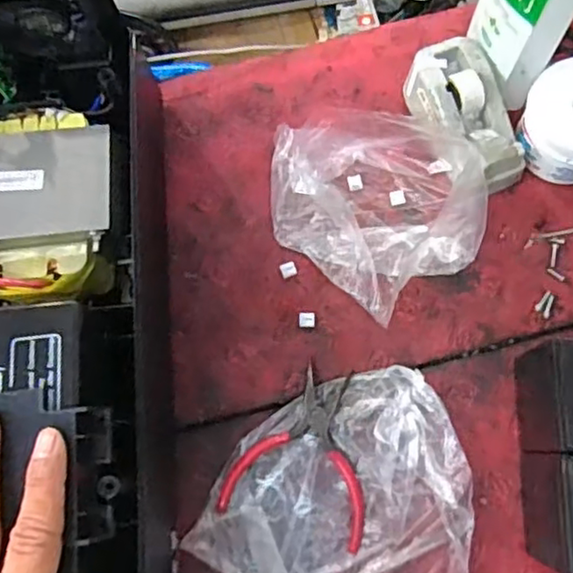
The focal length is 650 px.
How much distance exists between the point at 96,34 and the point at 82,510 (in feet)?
0.909

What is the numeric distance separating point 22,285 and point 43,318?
64 millimetres

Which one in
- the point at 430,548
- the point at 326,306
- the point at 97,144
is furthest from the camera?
the point at 326,306

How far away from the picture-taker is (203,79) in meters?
0.545

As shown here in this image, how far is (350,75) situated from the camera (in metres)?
0.522

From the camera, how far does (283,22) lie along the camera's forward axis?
63.1 cm

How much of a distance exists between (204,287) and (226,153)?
0.360 ft

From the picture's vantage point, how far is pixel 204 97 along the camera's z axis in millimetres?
528

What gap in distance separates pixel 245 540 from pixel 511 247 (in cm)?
27.8

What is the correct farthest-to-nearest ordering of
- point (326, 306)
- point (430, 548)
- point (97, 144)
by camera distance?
point (326, 306) → point (430, 548) → point (97, 144)

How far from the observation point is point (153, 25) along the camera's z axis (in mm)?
609

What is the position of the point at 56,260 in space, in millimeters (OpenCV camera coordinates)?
(-139, -17, 400)

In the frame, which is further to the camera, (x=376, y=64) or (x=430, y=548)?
(x=376, y=64)

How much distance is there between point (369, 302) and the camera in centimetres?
47.0

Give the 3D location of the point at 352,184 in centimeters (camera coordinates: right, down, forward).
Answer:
(5.1, -8.0, 49.6)

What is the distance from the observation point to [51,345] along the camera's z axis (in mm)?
348

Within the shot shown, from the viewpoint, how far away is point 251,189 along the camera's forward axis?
1.651 ft

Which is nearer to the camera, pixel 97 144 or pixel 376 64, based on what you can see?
pixel 97 144

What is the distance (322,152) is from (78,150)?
0.623ft

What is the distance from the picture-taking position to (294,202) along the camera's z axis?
0.491 m

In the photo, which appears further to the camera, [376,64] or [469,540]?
[376,64]

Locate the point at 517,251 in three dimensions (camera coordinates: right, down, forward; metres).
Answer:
(0.174, -0.027, 0.480)

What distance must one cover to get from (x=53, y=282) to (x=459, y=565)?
31.3 centimetres
